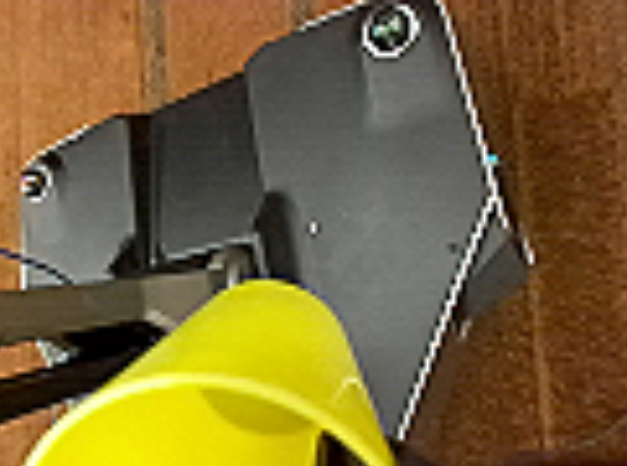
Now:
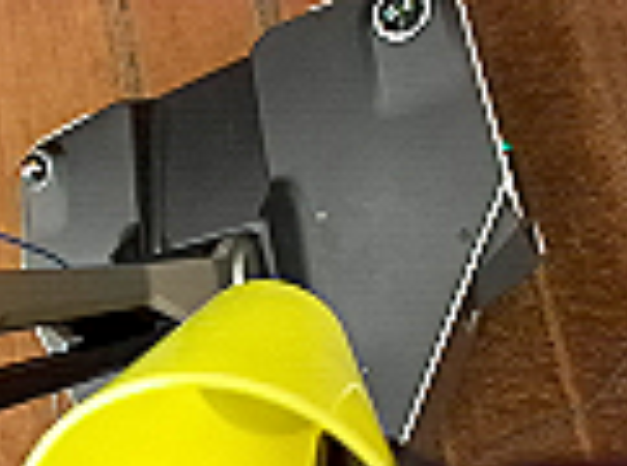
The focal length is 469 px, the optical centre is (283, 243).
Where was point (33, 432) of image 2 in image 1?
[26, 452]
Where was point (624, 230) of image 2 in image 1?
out of view
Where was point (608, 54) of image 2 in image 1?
out of view
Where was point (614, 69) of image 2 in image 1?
out of view
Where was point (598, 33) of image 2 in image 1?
out of view
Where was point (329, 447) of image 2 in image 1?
on the gripper
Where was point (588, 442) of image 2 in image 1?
out of view
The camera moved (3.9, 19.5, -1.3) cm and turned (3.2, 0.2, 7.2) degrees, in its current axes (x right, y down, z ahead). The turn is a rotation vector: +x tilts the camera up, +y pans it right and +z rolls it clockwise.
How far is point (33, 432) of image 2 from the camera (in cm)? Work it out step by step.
Match in image 1: (26, 452)
Lens distortion: small
With the camera's turn undone = (26, 452) rotated by (-3.2, -0.2, -7.2) degrees = (47, 517)
Disparity in y = 517 - 432 = 85 px
Pixels from centre = 517 - 243 = 274 px
Depth = (focal length * move down - pixels from centre * move ahead) / disparity = (469 * 19.5 - 274 * (-1.3)) / 85 = (9145.5 - (-356.2)) / 85 = 9501.7 / 85 = 111.8 cm
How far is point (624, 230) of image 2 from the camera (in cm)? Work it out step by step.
Match in image 1: out of view, so can't triangulate
Estimated depth ~ 62.2 cm
